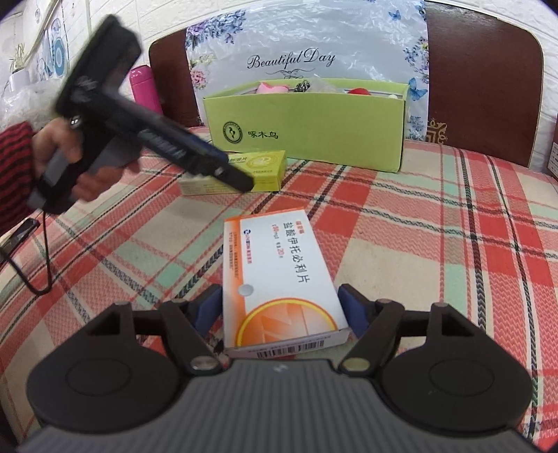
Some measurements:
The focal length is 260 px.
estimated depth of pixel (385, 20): 284 millimeters.
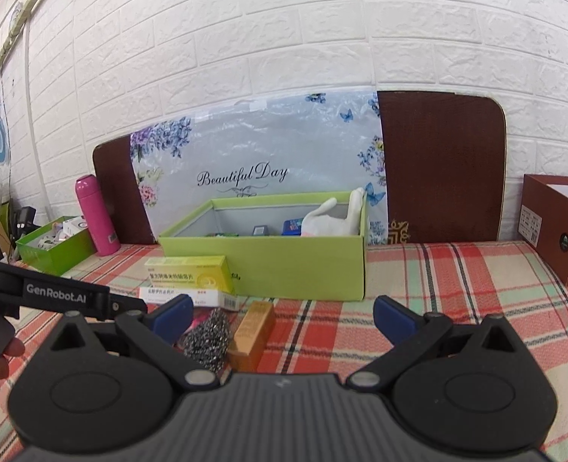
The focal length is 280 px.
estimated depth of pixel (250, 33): 392 millimeters.
